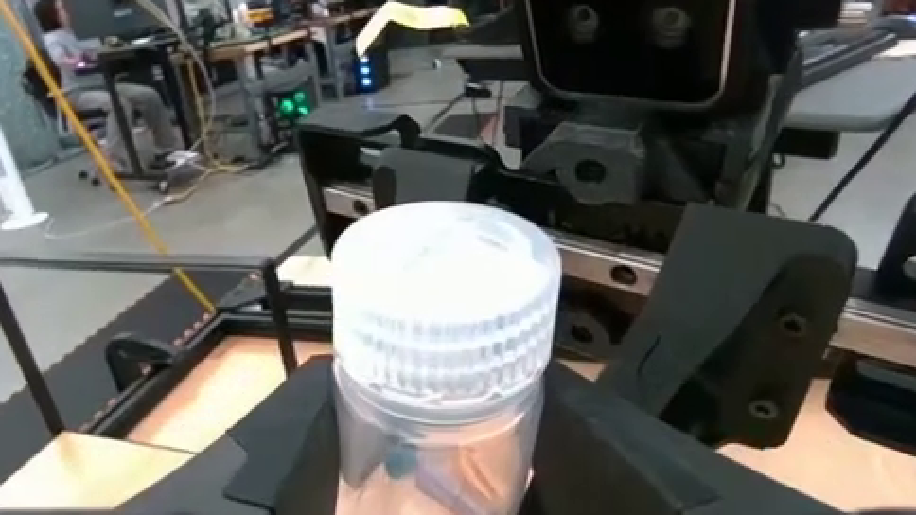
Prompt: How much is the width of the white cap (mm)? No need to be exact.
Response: 30

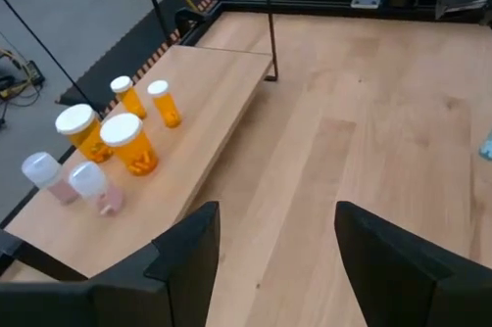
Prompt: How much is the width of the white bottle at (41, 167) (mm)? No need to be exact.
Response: 30

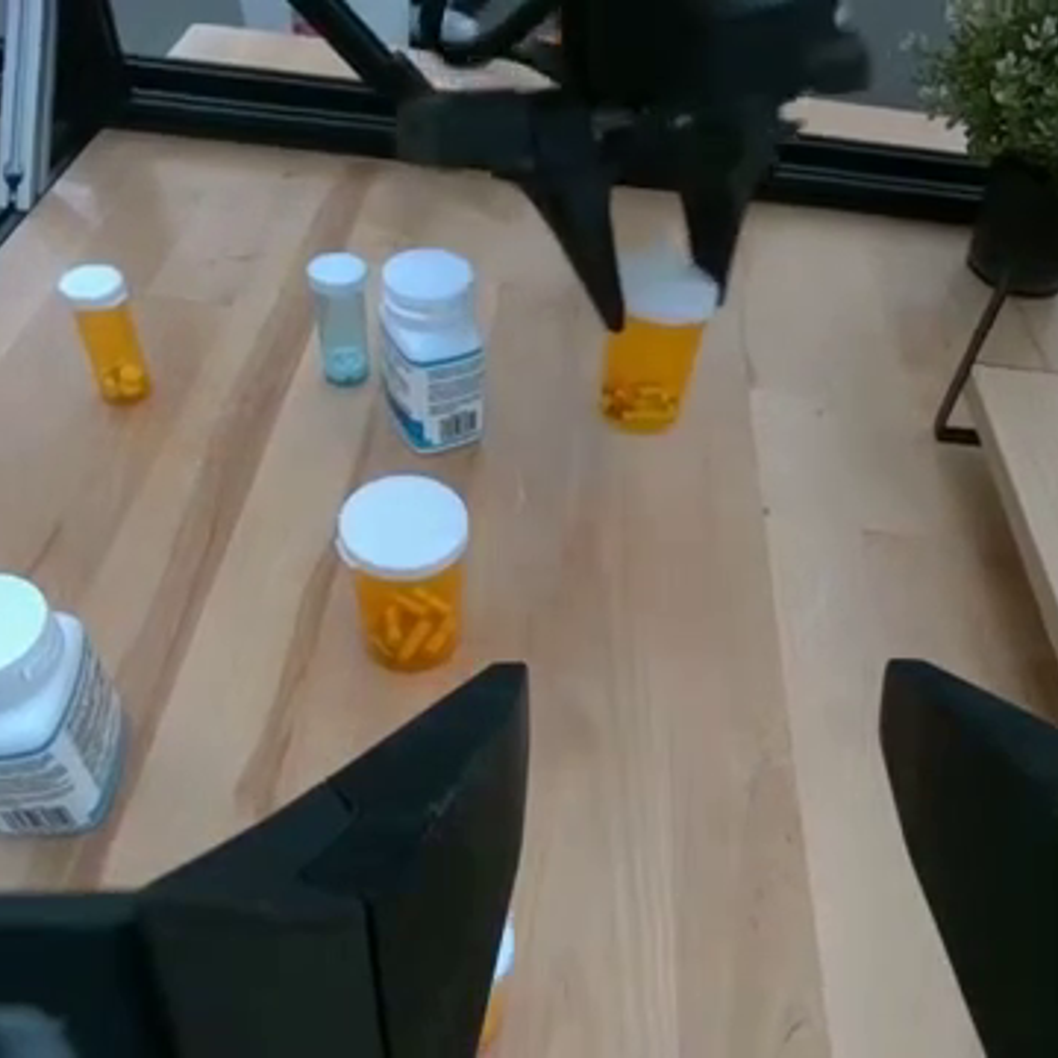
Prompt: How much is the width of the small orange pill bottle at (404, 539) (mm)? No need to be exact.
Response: 38

